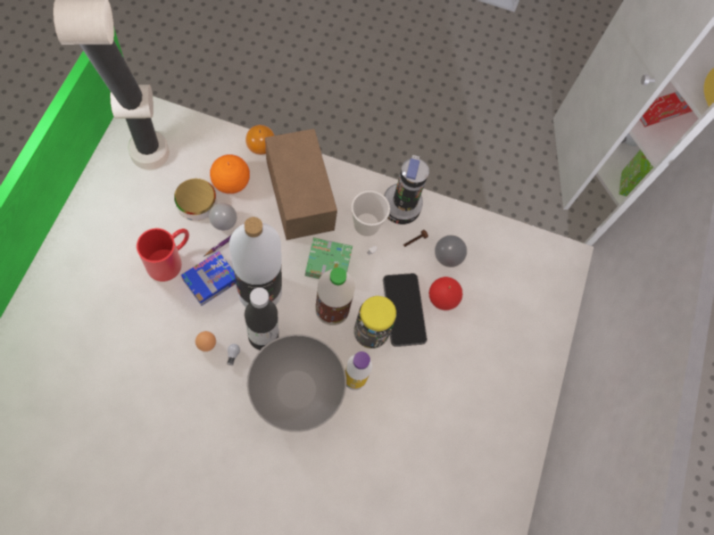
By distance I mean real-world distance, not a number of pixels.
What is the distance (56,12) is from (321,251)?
2.190 ft

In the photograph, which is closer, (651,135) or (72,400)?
(72,400)

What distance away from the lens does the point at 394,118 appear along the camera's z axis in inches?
96.19

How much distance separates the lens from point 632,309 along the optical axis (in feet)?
3.950

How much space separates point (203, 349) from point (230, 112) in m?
1.207

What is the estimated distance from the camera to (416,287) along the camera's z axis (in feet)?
4.912

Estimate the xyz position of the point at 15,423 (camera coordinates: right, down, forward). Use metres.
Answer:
(-0.620, 0.284, 1.338)

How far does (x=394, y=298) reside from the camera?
148.4 cm

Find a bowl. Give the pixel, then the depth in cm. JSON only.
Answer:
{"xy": [296, 382], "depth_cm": 140.7}

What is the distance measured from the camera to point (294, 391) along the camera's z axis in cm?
140.0

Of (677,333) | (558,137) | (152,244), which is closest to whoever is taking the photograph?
(677,333)

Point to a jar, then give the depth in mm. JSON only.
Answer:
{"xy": [375, 322], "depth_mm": 1336}

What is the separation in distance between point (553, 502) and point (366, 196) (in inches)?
26.64

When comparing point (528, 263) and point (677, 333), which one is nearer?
point (677, 333)

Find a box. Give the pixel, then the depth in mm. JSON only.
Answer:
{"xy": [327, 257], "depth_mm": 1485}

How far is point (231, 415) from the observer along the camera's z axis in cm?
137.8

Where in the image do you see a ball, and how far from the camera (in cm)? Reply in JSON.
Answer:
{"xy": [222, 217], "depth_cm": 146.8}

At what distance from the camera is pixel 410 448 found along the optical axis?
138.3 cm

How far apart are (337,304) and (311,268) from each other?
156 mm

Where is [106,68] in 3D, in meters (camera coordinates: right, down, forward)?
(-0.393, -0.313, 1.158)

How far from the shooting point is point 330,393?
54.66 inches
